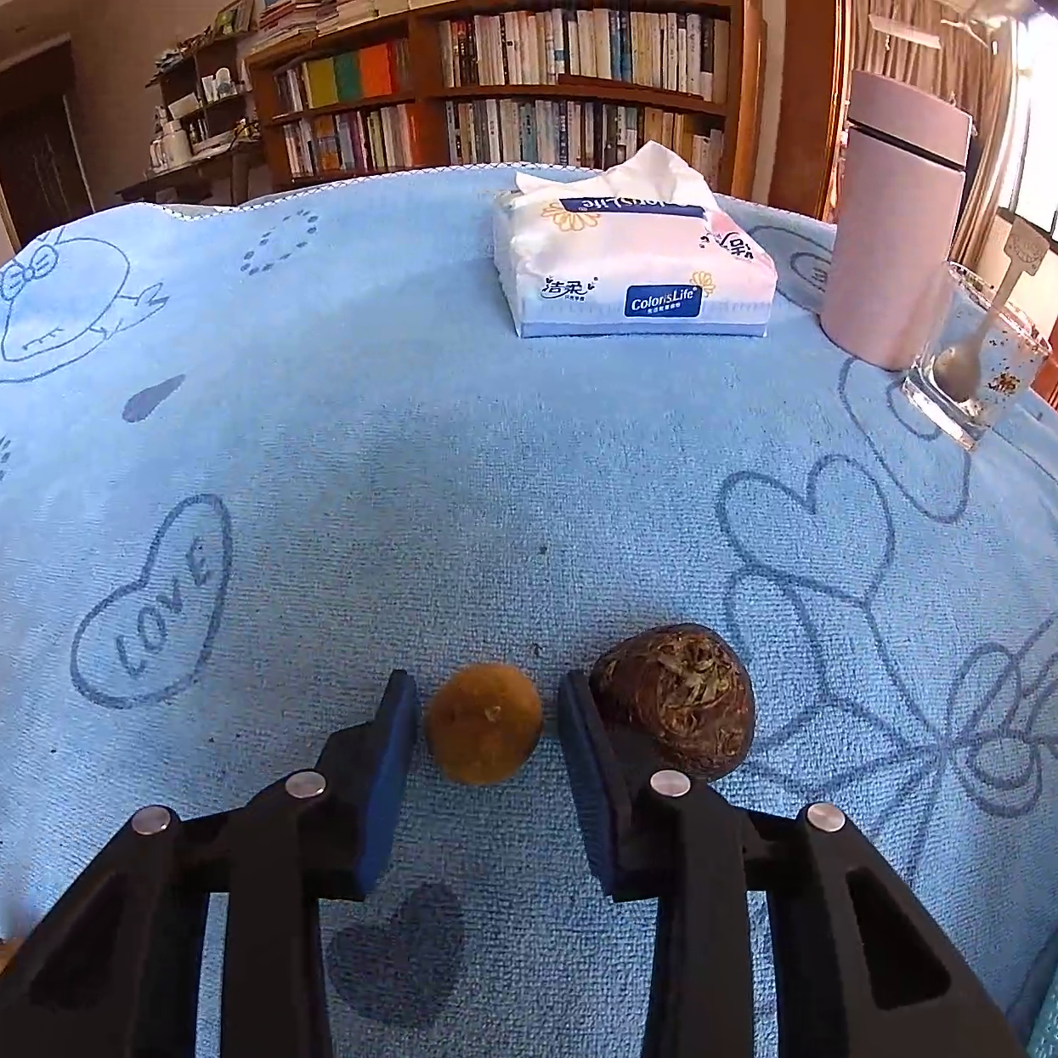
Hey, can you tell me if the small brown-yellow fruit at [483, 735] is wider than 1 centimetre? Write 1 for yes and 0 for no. 1
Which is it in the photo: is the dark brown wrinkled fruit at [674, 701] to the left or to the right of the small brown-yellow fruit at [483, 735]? right
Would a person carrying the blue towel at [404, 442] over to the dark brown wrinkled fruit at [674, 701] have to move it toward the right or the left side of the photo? right
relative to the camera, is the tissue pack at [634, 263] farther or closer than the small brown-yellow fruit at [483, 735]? farther
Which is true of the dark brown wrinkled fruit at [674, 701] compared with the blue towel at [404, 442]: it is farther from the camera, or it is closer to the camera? closer
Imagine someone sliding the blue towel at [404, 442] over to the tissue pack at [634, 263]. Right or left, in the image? right
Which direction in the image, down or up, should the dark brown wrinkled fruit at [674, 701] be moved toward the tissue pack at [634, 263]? up
